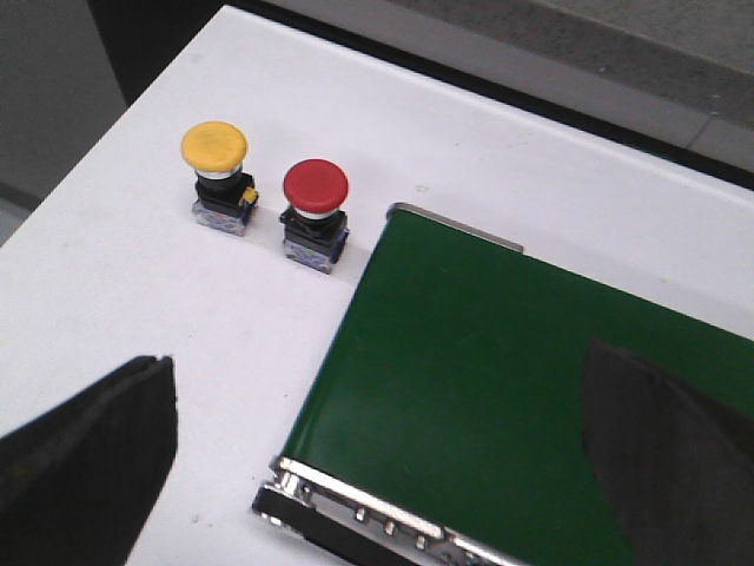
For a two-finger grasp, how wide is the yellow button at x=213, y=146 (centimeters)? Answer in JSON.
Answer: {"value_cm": 3.7}
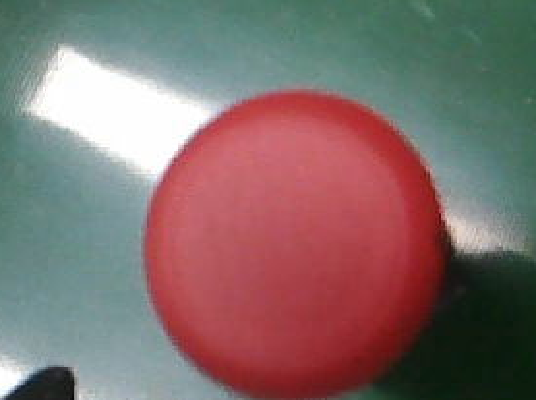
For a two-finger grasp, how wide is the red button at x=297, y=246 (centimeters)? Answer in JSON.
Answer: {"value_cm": 3.0}
